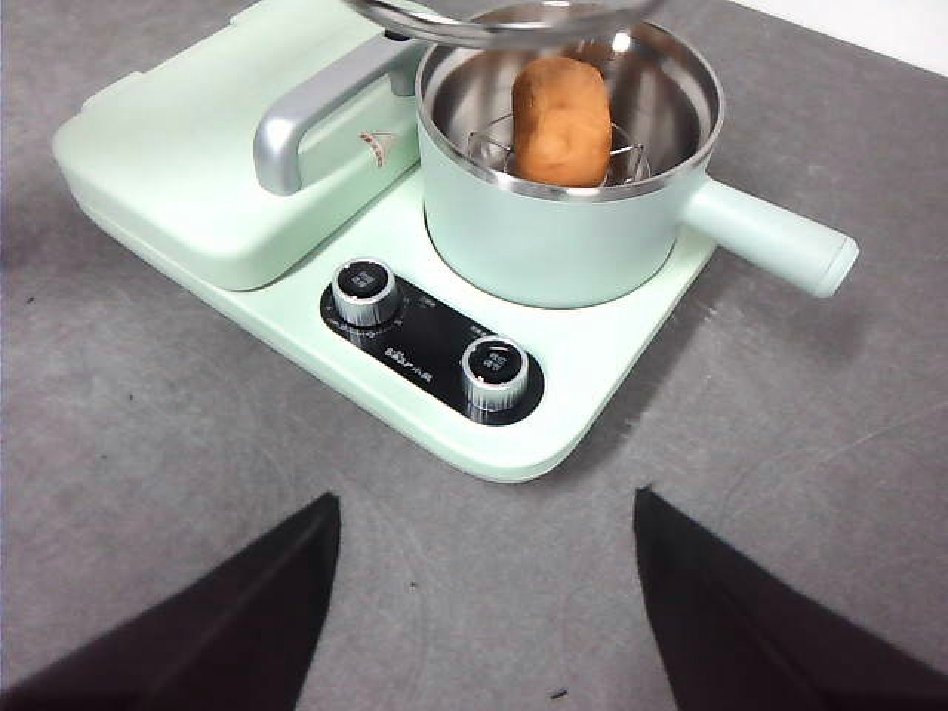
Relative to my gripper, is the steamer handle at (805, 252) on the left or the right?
Right.
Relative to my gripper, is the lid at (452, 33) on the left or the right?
Left.
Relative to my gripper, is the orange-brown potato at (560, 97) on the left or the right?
Right.
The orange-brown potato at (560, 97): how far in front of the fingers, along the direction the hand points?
~25.9 cm.
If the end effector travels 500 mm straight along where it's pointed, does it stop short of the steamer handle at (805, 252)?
No.
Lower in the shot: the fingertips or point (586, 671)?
Point (586, 671).
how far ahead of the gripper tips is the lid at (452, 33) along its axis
~23.1 cm.
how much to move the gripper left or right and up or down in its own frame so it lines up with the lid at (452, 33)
1.6 cm left / 9.7 cm up.
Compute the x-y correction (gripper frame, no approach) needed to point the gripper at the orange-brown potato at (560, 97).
3.7 cm right / 7.0 cm up.
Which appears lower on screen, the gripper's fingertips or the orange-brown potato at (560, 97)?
The gripper's fingertips.
